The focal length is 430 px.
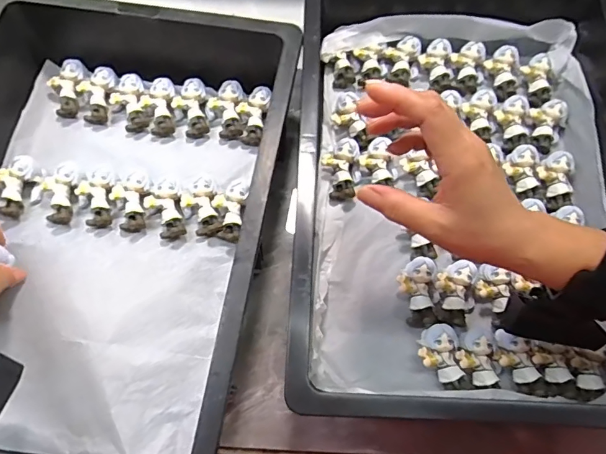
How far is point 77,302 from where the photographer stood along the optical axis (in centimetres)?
38.5

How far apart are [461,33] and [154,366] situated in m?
0.473

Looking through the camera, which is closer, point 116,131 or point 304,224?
point 304,224

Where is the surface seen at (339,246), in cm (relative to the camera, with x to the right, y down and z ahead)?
(3.7, 2.1, 43.6)

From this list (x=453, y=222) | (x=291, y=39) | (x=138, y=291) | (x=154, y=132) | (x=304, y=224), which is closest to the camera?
(x=453, y=222)

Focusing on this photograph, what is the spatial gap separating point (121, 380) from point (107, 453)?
59 millimetres

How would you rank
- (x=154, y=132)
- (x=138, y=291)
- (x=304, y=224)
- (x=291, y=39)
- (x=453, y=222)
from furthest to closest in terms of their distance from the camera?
(x=154, y=132), (x=291, y=39), (x=138, y=291), (x=304, y=224), (x=453, y=222)

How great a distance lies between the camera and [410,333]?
39.6cm

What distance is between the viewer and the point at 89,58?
49.2 cm

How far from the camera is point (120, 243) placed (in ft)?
1.391

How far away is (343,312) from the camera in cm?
40.5

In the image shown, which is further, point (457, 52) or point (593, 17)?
point (457, 52)

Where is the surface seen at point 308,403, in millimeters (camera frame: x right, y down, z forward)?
(4, 124, 289)

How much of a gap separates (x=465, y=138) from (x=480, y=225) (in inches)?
2.18

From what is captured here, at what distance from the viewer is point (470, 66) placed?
0.502m

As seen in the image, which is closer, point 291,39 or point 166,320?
point 166,320

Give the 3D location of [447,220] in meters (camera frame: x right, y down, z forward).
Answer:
(0.094, -0.003, 0.287)

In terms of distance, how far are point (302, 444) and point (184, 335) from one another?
144mm

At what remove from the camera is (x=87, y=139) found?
1.547 ft

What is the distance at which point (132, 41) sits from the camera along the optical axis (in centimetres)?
49.4

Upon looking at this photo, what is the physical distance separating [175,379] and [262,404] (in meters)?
0.080

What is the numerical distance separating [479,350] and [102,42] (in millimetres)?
490

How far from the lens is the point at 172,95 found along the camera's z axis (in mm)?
480
